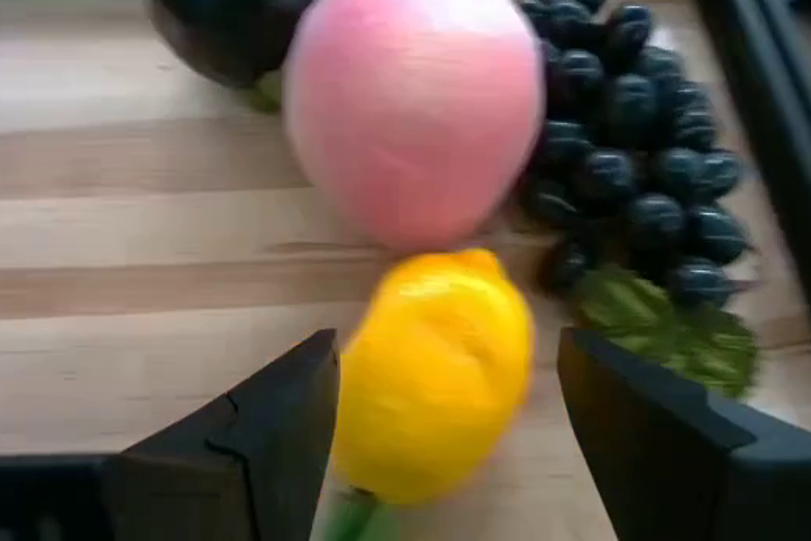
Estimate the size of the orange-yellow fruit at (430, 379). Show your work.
Real size ≈ 6.9 cm
Edges: (370, 489), (496, 259)
Size in pixels = √((496 − 370)² + (489 − 259)²) = 262 px
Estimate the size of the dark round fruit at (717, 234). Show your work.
Real size ≈ 1.9 cm
Edges: (717, 205), (717, 263)
Size in pixels = 263 − 205 = 58 px
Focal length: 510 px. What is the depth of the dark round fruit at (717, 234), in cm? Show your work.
Distance from the camera = focal length × real size / size in pixels = 510 × 1.9 / 58 = 16.7 cm
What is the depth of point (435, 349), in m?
0.120
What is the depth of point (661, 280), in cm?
16.2
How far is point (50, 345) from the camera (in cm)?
16.2
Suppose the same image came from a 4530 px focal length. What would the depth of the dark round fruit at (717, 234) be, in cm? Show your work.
Distance from the camera = focal length × real size / size in pixels = 4530 × 1.9 / 58 = 148.4 cm
